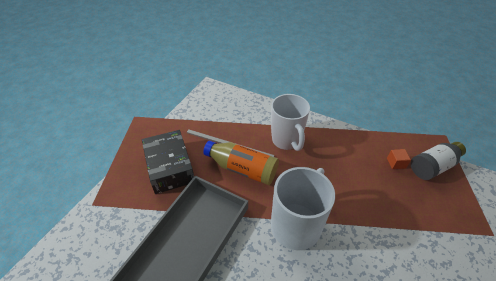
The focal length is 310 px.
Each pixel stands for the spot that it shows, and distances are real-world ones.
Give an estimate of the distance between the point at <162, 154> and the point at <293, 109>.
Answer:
274 mm.
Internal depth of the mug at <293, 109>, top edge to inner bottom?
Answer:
85 mm.
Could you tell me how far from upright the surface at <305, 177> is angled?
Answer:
0°.
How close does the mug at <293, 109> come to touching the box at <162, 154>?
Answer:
173 mm.
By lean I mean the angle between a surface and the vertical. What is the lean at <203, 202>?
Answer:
90°.
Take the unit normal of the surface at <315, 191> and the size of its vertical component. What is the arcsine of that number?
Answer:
1°.
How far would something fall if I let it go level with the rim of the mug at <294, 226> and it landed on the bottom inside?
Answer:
101 mm.
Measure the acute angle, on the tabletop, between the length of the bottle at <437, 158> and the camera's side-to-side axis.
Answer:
28°.
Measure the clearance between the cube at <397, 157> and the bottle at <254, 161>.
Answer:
223 mm.
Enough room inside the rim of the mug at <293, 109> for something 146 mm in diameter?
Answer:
No.
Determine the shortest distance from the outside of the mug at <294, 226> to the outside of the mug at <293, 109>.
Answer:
75 mm.
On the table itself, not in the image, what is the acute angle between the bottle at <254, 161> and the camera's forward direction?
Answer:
66°.
